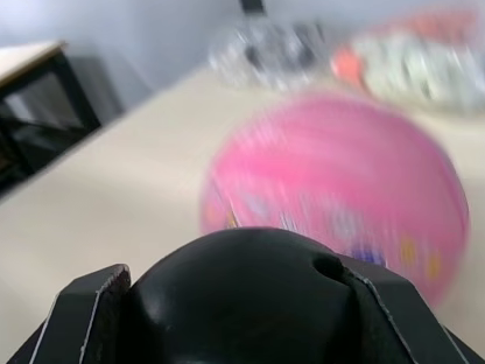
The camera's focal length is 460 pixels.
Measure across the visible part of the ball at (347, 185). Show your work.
Physical span: about 15.7 cm
Edges: (224, 146), (468, 223)
Apparent span = sqrt((468 - 224)^2 + (223 - 146)^2) = 256 px
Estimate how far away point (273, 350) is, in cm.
7.0
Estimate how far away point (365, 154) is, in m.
0.251
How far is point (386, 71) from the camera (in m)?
0.529
